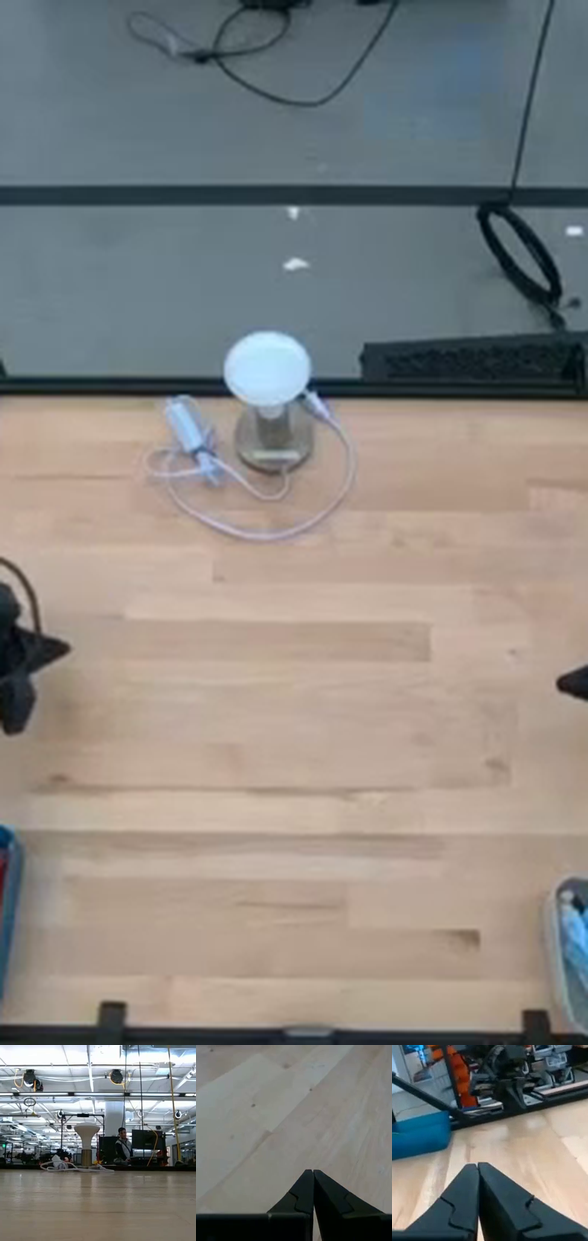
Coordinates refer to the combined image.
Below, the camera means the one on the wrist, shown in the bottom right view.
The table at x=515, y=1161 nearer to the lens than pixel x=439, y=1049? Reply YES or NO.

YES

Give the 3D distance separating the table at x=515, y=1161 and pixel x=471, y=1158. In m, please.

About 0.101 m.

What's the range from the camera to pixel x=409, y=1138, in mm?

Estimated at 624 mm.

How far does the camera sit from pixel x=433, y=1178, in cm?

53.6 cm, roughly.

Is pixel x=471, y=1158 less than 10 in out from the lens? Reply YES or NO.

NO

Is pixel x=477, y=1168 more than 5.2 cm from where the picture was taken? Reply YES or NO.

YES

